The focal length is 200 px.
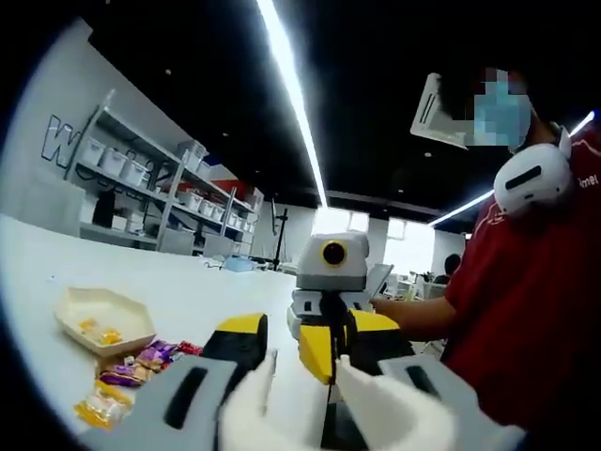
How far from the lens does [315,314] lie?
0.153m

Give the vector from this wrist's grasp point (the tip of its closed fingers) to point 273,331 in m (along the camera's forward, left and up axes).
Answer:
(0.336, 0.076, -0.223)

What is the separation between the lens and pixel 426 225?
17.408 ft

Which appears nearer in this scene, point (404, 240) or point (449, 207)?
point (449, 207)

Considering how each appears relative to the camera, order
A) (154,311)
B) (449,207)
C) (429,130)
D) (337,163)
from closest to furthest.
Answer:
(154,311) < (429,130) < (337,163) < (449,207)

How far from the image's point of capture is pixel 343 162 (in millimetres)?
3548

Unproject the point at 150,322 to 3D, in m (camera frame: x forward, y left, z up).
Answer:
(0.235, 0.266, -0.168)

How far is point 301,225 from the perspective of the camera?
591.1cm

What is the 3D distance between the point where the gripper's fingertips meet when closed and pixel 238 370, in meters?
0.073

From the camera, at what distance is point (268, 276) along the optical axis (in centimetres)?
151.3

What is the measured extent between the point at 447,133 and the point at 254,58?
226.8 centimetres

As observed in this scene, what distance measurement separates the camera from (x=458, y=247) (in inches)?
190.38

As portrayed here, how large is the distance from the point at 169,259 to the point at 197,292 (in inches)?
23.71

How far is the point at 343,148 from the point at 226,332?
3415 mm

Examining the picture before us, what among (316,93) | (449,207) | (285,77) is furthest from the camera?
(449,207)

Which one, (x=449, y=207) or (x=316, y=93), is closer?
(x=316, y=93)

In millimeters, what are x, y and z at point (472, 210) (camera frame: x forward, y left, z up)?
(3743, -4397, 395)

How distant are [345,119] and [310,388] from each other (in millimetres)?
2824

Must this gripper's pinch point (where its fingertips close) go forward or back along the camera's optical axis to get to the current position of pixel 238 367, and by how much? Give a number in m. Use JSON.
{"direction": "back", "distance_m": 0.069}

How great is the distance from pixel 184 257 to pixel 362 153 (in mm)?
3009

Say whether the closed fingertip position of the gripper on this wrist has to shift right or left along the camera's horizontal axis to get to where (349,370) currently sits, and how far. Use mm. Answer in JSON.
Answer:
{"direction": "right", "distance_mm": 21}

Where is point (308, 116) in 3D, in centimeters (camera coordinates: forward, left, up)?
(237.9, -6.1, 146.7)

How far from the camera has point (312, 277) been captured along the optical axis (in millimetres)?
207

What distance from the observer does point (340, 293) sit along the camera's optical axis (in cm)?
20.2

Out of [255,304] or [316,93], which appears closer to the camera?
[255,304]

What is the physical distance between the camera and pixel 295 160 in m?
3.751

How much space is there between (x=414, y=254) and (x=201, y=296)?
5.858 m
